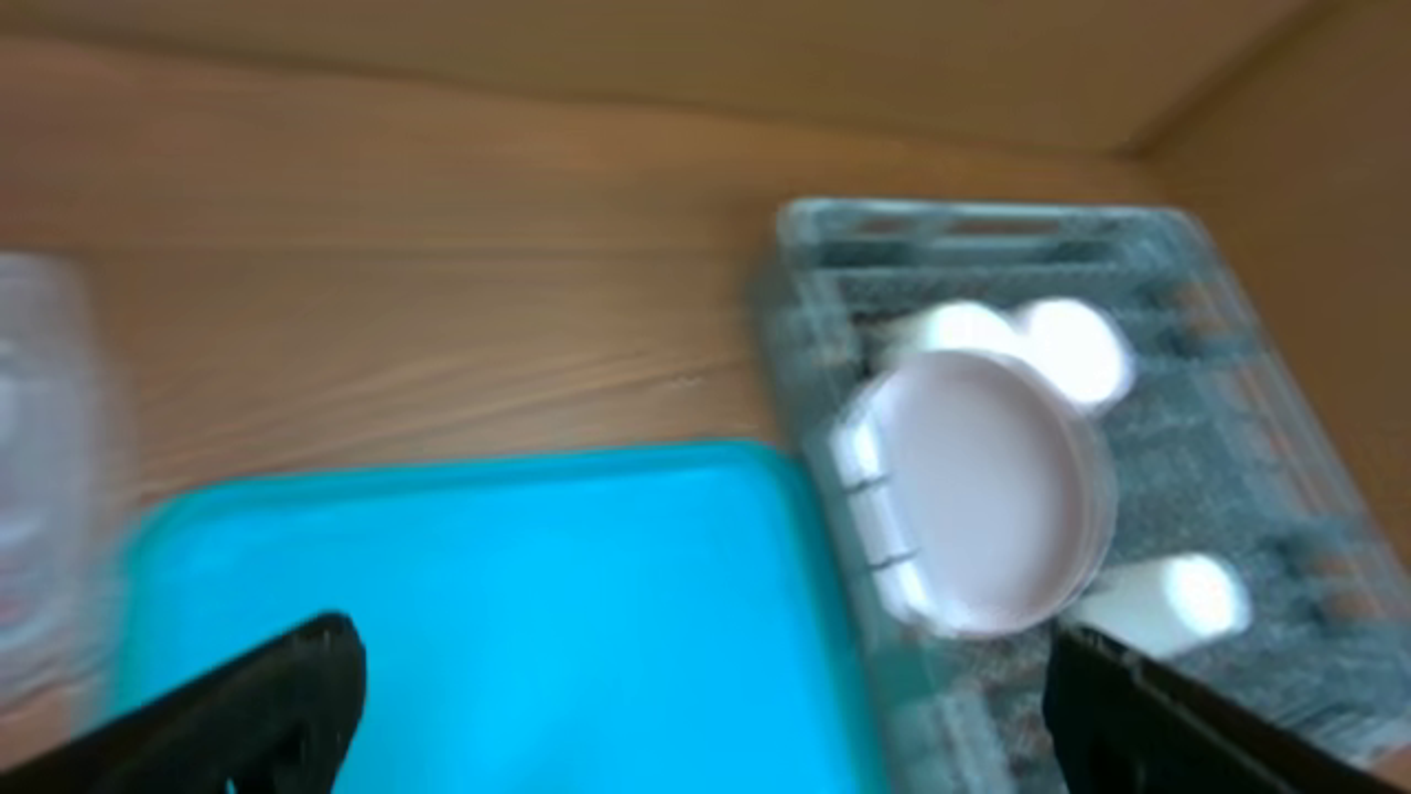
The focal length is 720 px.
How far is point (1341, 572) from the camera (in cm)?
64.0
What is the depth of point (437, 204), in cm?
54.5
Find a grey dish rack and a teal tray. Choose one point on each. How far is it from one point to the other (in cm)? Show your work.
Grey dish rack: pixel (1231, 477), depth: about 70.6 cm
Teal tray: pixel (589, 596), depth: about 46.4 cm
Gap across the image: about 59.9 cm
Depth gap = 70.6 - 46.4 = 24.2 cm
Straight-line distance = sqrt(gap across the image^2 + depth gap^2) = sqrt(59.9^2 + 24.2^2) = 64.6 cm
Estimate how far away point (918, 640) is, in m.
0.457
